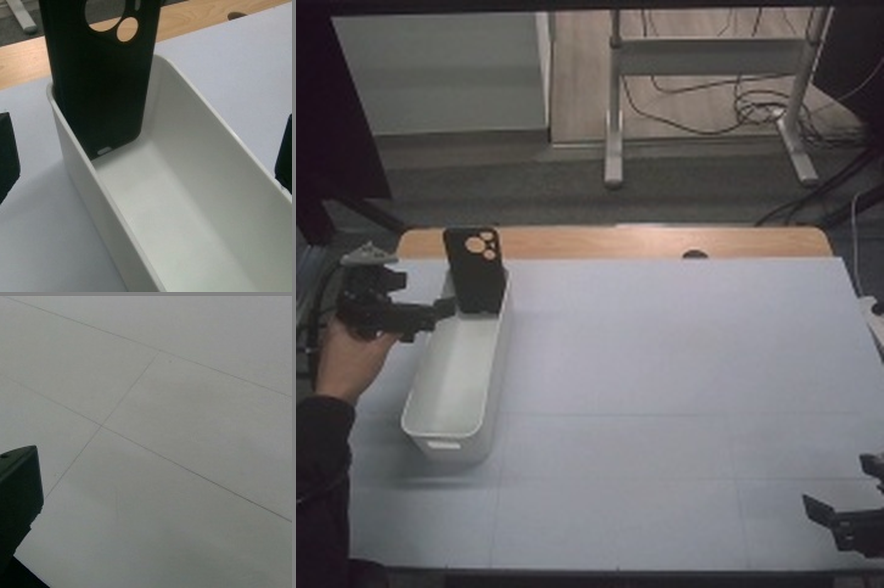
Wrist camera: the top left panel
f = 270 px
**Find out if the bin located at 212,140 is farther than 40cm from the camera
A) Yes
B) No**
B) No

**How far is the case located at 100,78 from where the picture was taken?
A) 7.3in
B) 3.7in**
A) 7.3in

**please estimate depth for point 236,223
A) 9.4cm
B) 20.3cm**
B) 20.3cm

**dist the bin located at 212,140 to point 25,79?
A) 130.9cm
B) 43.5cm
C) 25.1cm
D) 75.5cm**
C) 25.1cm

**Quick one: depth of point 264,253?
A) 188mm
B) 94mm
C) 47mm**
A) 188mm

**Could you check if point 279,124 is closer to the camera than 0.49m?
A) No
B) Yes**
B) Yes

